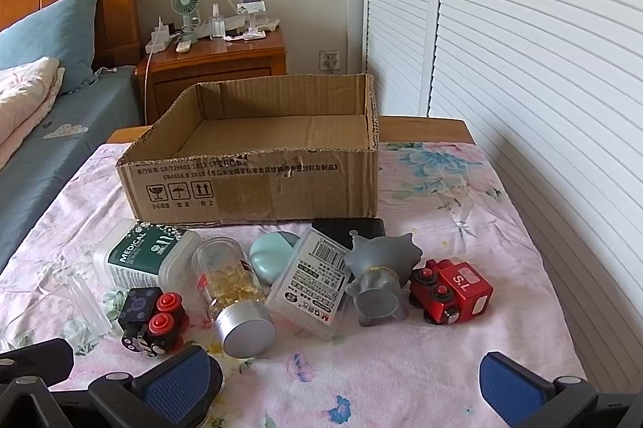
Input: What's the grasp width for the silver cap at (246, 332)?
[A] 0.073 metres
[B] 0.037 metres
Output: [B] 0.037 metres
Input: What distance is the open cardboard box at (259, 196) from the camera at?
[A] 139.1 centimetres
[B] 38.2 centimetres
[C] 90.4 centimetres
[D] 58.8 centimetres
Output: [B] 38.2 centimetres
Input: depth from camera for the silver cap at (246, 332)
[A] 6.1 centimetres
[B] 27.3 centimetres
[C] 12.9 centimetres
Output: [B] 27.3 centimetres
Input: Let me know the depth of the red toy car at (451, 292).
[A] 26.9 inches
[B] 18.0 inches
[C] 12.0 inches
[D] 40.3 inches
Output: [C] 12.0 inches
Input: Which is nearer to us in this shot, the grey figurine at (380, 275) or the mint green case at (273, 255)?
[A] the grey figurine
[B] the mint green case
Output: [A] the grey figurine
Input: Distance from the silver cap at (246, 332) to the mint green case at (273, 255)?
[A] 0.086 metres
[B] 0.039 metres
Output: [A] 0.086 metres
